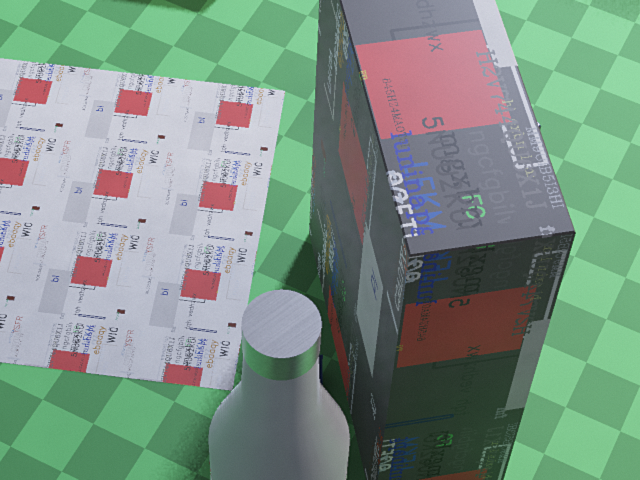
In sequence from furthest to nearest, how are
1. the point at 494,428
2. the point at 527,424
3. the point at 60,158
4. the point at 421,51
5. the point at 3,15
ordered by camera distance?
the point at 3,15, the point at 60,158, the point at 527,424, the point at 494,428, the point at 421,51

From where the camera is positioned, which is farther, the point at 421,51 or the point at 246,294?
the point at 246,294

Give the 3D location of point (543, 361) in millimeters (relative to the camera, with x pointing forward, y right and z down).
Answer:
(843, 122, 66)

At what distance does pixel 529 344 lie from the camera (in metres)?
0.67

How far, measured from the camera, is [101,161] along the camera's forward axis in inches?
35.83

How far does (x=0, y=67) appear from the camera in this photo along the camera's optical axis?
948mm

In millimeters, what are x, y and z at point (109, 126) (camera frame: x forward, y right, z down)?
(925, -126, -68)

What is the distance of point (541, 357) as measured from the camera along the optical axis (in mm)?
844

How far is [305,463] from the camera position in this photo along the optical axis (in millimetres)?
631

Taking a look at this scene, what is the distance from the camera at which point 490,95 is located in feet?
2.11

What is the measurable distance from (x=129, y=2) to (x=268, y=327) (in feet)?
1.49

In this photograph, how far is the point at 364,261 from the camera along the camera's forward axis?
2.311 feet

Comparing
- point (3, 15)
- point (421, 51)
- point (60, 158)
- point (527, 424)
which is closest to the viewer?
point (421, 51)

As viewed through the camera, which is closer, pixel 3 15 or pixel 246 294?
pixel 246 294

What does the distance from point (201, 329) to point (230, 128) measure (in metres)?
0.14

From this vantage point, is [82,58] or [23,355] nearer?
[23,355]

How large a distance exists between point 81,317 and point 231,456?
0.24 meters

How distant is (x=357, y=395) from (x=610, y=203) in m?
0.22

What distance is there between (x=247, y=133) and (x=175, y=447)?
0.693ft

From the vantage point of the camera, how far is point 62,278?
0.86 meters

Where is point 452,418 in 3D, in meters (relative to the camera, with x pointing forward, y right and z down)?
(0.719, 0.061, 0.083)

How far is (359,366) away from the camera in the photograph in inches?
30.12

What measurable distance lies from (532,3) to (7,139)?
343 mm
